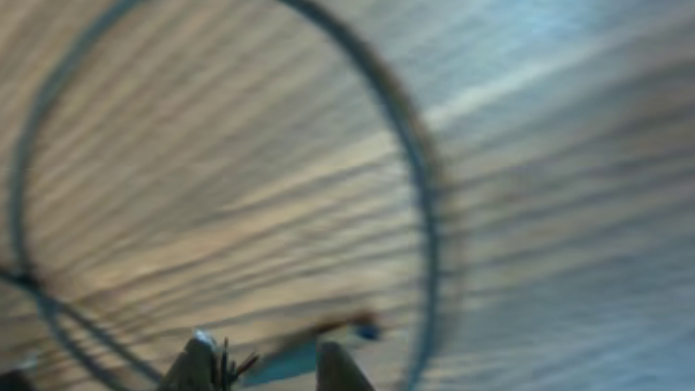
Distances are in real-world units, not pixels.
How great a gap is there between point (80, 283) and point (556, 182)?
18.0 centimetres

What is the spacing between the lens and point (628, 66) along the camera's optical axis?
14.9cm

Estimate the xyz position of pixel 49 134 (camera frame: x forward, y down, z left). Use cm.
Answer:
(22.9, -2.3, 11.5)

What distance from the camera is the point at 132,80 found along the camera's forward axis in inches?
8.15

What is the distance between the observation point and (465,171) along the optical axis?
0.560 ft

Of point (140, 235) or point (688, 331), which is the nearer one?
point (688, 331)

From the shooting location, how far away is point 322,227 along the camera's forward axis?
192 mm

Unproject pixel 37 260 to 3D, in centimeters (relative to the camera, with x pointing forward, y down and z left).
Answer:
(24.9, 2.7, 12.8)

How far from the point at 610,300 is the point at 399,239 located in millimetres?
55

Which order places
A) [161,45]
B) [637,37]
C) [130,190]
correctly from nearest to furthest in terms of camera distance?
[637,37], [161,45], [130,190]

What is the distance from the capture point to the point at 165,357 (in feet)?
0.764

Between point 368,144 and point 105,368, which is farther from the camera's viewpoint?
point 105,368

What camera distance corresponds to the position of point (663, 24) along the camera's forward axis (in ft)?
0.474

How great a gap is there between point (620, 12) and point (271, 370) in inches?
5.82

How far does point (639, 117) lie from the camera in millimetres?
152

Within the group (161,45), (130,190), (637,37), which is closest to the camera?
(637,37)

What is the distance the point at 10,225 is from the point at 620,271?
0.225 m

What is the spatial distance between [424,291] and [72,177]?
0.454 ft

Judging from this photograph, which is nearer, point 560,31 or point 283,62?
point 560,31

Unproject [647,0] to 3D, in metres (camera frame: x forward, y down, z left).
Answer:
(0.144, -0.044, -0.067)

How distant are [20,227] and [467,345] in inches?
7.20

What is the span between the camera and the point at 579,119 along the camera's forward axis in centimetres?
15.6

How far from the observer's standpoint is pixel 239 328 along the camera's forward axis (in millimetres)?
215
